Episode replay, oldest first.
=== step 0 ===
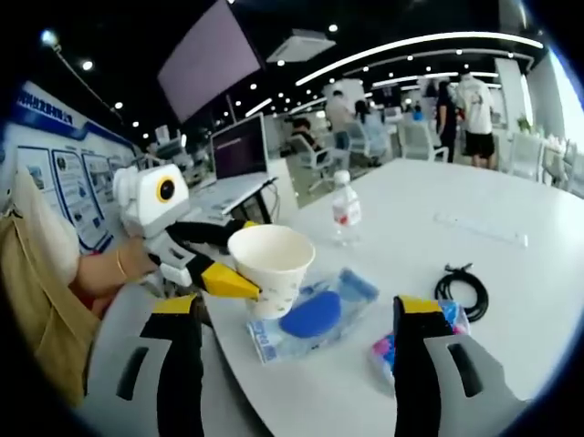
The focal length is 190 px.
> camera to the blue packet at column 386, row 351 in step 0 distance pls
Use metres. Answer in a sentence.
Its depth is about 0.19 m.
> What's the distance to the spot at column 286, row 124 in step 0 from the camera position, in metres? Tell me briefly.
Somewhere near 4.56 m.
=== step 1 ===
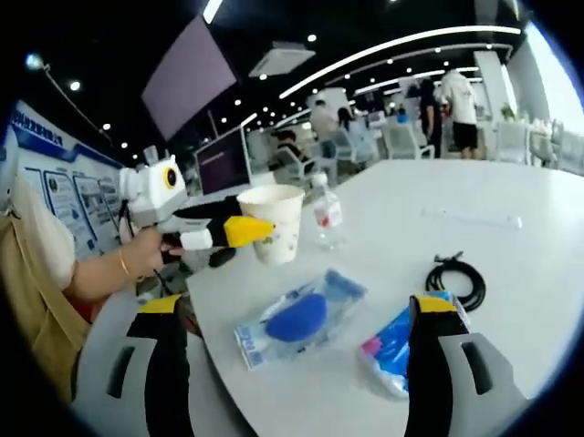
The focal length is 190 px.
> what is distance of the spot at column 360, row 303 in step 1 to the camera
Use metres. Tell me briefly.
About 0.27 m from the camera.
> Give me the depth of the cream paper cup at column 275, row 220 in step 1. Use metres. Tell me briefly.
0.19 m or so.
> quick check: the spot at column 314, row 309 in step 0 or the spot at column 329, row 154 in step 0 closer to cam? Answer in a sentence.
The closer one is the spot at column 314, row 309 in step 0.
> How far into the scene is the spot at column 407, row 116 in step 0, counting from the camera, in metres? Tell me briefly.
Around 2.69 m.
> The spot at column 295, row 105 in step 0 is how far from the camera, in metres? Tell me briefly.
Close to 4.42 m.
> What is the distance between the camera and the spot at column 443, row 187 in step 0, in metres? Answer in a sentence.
It's roughly 0.56 m from the lens.
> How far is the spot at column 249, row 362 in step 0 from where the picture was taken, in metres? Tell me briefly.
About 0.23 m from the camera.
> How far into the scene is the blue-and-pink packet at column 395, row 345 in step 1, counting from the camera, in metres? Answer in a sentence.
It's 0.18 m away.
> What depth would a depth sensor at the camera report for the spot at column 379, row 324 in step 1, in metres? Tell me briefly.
Roughly 0.22 m.
